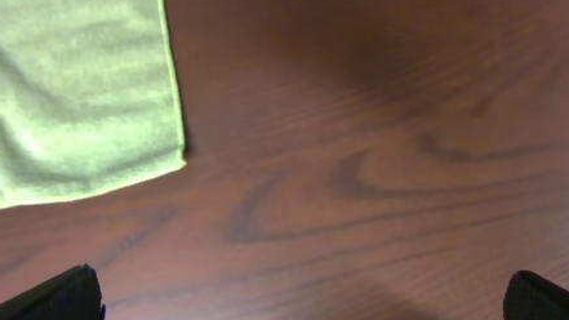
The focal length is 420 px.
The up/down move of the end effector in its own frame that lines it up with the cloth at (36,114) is 4.1 cm down.
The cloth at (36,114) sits 33.0 cm from the camera.
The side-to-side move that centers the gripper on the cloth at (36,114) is 20.9 cm to the left.
